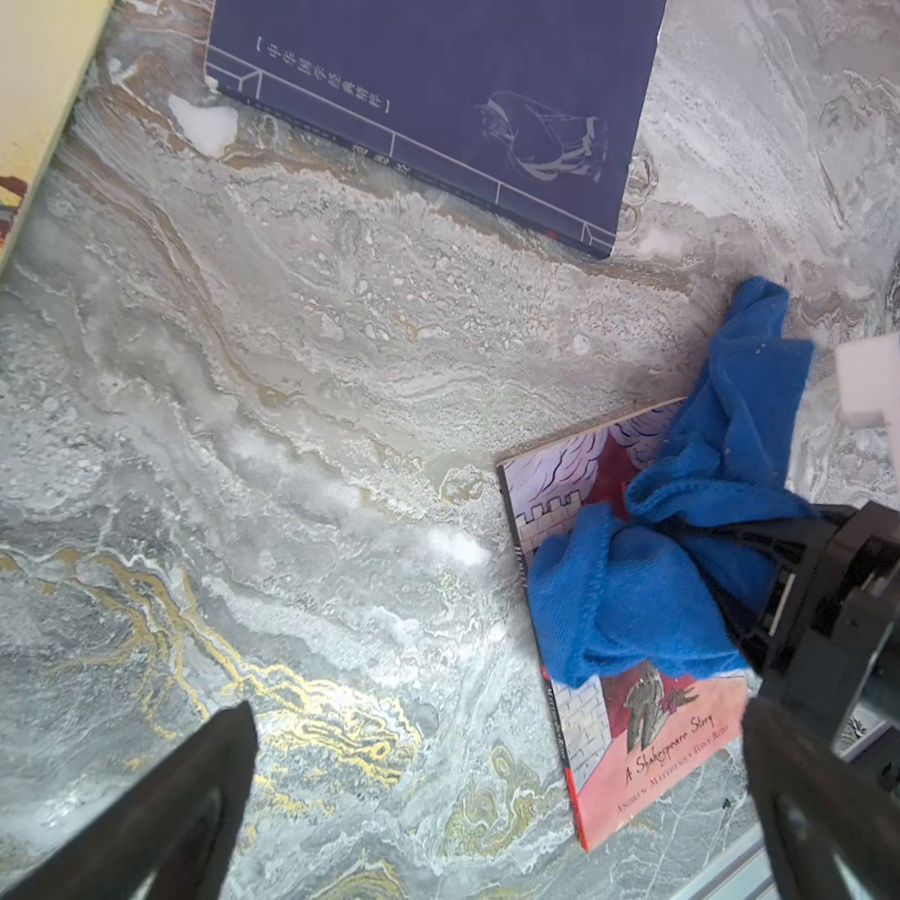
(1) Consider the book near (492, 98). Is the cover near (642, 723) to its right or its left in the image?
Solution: right
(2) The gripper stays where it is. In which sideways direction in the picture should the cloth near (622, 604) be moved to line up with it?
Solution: left
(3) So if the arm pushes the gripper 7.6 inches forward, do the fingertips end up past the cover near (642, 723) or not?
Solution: yep
